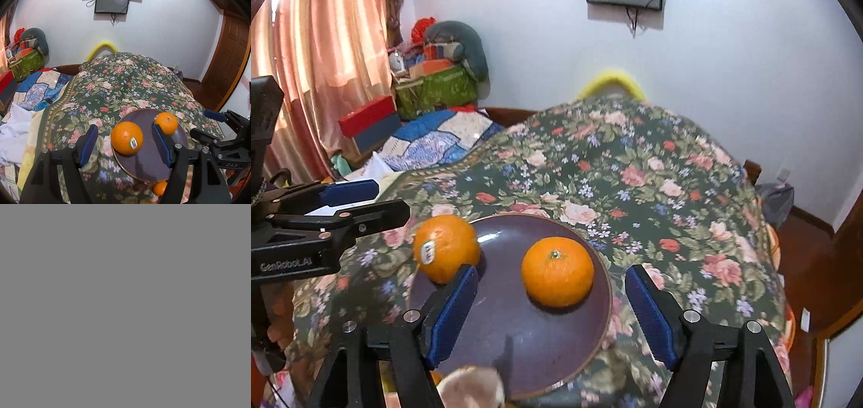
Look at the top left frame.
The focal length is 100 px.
Need depth of pixel (182, 26) from the camera. Measure in millimetres.
1019 mm.
Tell me if the sticker-bearing round orange at (126, 138) is farther away than pixel (99, 35). Write 1 for yes and 0 for no.
0
Work out how far the sticker-bearing round orange at (126, 138) is from pixel (171, 117). Measure in millimetres.
126 mm.
How far from the camera would you say pixel (190, 41) is (millimetres)?
1208 mm.
From where the camera sits, does pixel (146, 124) lie nearer than pixel (198, 132)? Write 1 for yes and 0 for no.
0
Which of these is closer to the viewer: pixel (171, 117) or pixel (41, 105)?
Pixel (171, 117).
